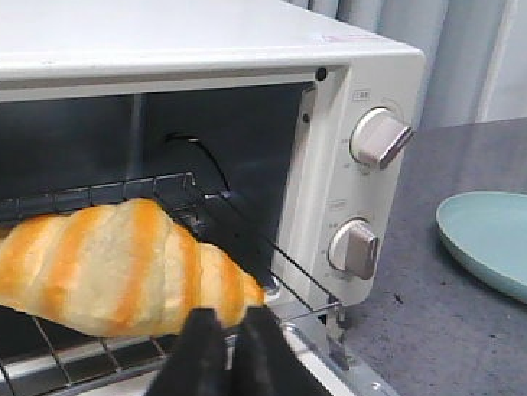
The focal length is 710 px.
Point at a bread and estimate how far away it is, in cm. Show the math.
Location: (109, 270)
Edge pixels: (97, 206), (104, 336)
Span in the image = √((104 − 97)² + (336 − 206)²) = 130 px
Actual span ≈ 6.4 cm
Depth = focal length × actual span ÷ span in the image = 710 × 6.4 ÷ 130 = 35.0 cm
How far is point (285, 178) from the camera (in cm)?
42.1
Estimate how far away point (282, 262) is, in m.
0.430
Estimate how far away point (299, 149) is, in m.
0.408
